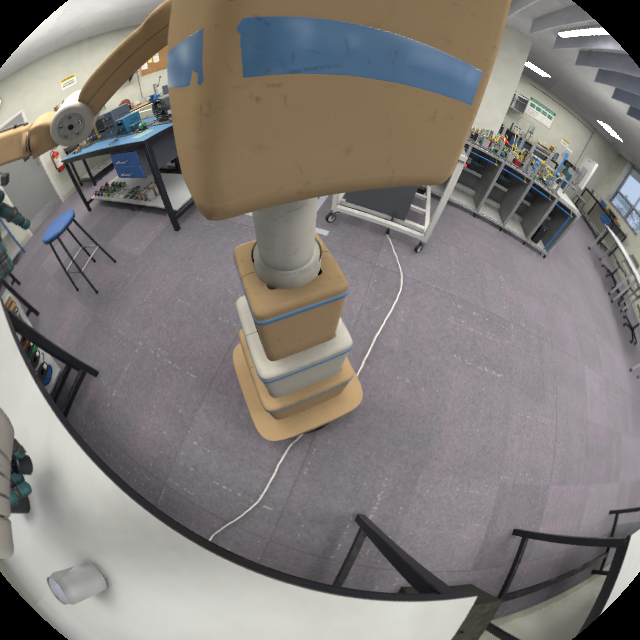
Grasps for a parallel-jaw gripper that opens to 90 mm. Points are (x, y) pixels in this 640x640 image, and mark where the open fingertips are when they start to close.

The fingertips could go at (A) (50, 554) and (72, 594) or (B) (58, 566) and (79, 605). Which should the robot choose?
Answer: B

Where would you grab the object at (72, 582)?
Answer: [[54, 565], [82, 607]]

